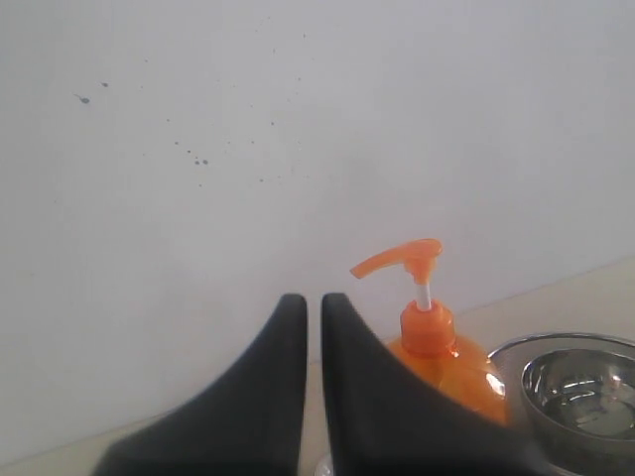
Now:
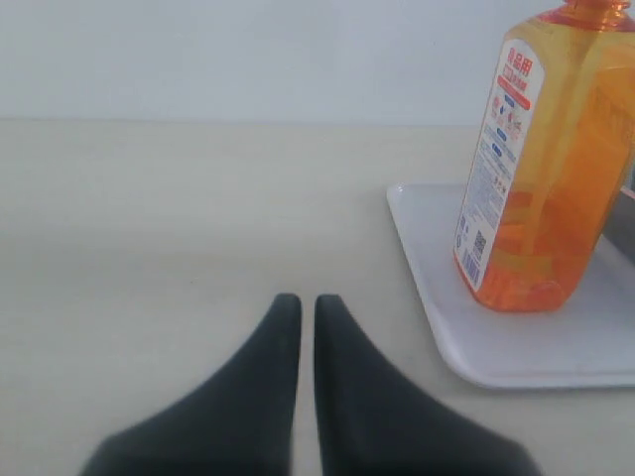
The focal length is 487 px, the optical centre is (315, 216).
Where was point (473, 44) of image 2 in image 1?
[354, 283]
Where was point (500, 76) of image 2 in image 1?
hidden
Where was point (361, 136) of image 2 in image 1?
hidden
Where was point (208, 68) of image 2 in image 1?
[110, 378]
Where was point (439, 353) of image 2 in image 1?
out of view
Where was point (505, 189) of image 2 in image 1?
out of view
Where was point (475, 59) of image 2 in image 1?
[360, 294]
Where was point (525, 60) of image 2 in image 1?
hidden
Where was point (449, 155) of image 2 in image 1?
hidden
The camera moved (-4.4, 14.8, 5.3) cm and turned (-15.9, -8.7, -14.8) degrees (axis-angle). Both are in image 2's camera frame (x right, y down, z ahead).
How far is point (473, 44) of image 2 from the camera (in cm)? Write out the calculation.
In image 1: (354, 283)
Lens distortion: small
Corrected for the turn = (354, 283) rotated by (15.9, 8.7, 14.8) degrees = (428, 166)
Shift in y = 166 - 44 = 122 px
Pixels from centre = 166 - 216 = -50 px
Depth = (focal length × move down - pixels from centre × move ahead) / shift = (487 × 14.8 - (-50) × 5.3) / 122 = (7207.6 - (-265)) / 122 = 7472.6 / 122 = 61.3 cm
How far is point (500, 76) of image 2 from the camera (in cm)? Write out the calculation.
In image 1: hidden, so can't triangulate
Depth by eye ≈ 32.0 cm
